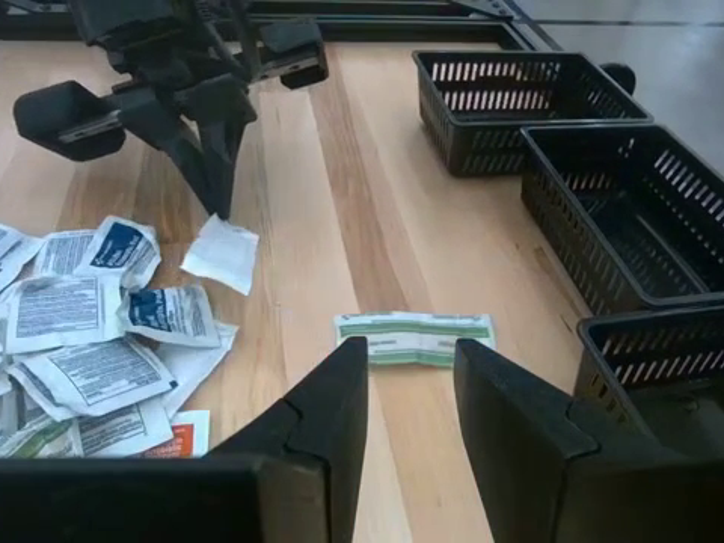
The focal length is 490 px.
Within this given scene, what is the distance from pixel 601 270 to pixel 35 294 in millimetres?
290

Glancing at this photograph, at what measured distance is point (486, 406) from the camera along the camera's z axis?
0.276 ft

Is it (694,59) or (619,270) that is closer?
(619,270)

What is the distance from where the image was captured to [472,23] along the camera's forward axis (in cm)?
53.7

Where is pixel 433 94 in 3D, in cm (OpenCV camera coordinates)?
(5.3, -13.0, 36.0)

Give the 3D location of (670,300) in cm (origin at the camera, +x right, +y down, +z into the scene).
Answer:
(14.4, 1.4, 22.6)

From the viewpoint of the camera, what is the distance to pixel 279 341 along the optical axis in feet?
0.848

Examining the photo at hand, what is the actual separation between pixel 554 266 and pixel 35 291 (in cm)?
29.6

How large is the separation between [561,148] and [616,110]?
0.080 meters

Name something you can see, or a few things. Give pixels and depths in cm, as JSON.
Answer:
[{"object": "green-striped packet", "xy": [414, 340], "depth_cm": 26.5}]

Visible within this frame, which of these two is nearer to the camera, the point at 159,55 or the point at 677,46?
the point at 159,55

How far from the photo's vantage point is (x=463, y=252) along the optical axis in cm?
31.7

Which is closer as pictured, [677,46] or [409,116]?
[409,116]

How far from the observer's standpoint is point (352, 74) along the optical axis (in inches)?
18.58

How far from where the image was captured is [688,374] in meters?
0.256

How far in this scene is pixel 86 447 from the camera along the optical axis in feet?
0.665

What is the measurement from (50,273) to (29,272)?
0.018m

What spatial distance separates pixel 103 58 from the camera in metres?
0.447
